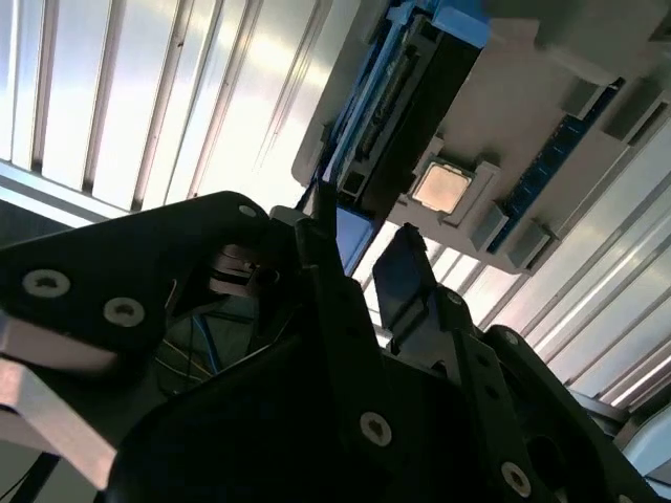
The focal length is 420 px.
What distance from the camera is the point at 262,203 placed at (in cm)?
32.9

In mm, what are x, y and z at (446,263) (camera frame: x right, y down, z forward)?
(94, 13, 350)

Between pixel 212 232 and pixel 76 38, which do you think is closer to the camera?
pixel 212 232

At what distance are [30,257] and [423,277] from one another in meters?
0.10

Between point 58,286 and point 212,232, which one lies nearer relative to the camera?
point 58,286

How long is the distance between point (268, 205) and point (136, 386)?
0.880 feet

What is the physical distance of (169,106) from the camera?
0.29 m

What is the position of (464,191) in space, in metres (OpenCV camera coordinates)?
(0.093, -0.041, 0.294)

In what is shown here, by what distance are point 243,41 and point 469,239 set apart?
0.22 m

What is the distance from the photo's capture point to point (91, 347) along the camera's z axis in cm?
6.2

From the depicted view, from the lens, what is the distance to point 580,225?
0.33 metres

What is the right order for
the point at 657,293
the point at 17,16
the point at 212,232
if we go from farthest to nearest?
the point at 657,293 → the point at 17,16 → the point at 212,232

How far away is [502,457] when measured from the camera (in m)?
0.07

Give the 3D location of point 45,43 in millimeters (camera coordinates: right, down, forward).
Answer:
(-194, -138, 276)

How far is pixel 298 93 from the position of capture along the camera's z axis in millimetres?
286

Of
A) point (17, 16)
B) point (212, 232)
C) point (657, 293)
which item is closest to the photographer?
point (212, 232)

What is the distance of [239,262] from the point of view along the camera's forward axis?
0.11 metres

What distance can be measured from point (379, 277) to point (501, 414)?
78 mm

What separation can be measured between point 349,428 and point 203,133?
0.925 ft

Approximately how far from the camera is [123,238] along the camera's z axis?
8.4 cm

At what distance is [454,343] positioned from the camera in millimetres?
100

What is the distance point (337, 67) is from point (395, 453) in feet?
0.83

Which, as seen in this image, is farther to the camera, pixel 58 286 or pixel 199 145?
pixel 199 145
